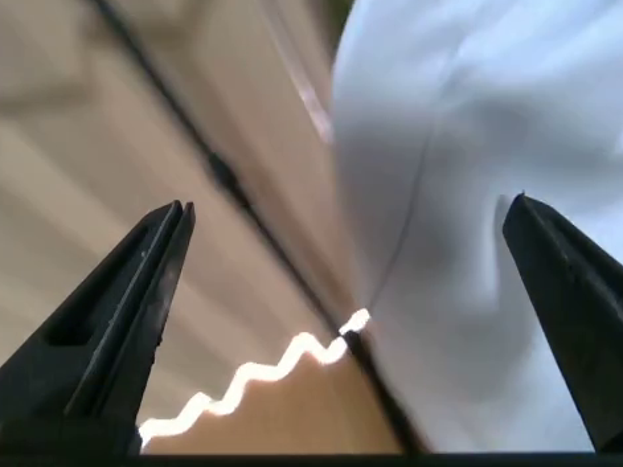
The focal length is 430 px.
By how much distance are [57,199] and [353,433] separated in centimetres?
92.5

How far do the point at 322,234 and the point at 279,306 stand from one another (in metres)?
0.246

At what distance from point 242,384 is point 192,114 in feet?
3.037

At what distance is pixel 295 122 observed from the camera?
0.768 metres

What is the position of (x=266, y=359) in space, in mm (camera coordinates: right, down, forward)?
(-134, 369, 1278)

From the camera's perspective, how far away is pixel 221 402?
4.449 feet

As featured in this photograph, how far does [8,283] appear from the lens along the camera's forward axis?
0.791 meters

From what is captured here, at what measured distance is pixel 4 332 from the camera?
34.40 inches

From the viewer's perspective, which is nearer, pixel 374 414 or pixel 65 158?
pixel 65 158

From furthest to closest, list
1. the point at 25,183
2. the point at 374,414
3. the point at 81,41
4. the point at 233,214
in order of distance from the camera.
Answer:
the point at 374,414, the point at 233,214, the point at 25,183, the point at 81,41

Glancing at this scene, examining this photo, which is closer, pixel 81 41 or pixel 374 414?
pixel 81 41

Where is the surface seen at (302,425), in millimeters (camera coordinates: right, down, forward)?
(-28, 551, 1246)

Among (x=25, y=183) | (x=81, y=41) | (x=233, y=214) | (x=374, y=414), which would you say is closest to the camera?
(x=81, y=41)

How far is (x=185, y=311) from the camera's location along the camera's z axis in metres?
1.024

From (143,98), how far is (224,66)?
0.453 feet

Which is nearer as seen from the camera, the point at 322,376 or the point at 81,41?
the point at 81,41

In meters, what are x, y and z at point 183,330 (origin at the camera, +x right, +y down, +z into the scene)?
(-0.315, 0.236, 1.064)

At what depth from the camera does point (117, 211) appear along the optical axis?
0.758 meters

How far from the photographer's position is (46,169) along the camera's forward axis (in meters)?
0.655

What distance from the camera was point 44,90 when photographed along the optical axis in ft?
2.041

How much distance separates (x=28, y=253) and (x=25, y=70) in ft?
1.122

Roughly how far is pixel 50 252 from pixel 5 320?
0.614ft

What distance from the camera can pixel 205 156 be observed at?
0.555m
